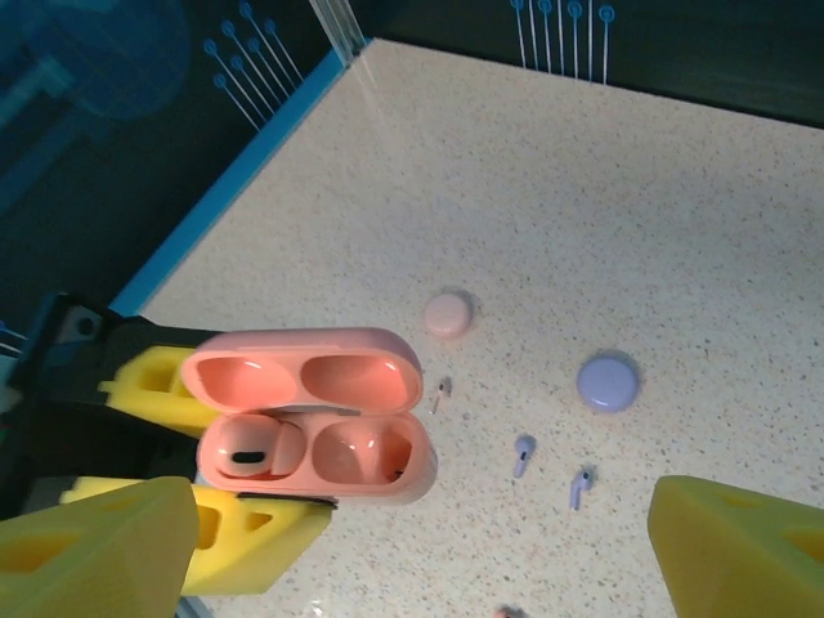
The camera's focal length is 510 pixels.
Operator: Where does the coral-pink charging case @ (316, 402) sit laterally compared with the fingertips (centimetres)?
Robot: 2.5cm left
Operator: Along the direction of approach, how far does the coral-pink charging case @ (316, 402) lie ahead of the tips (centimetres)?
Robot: Around 3.2cm
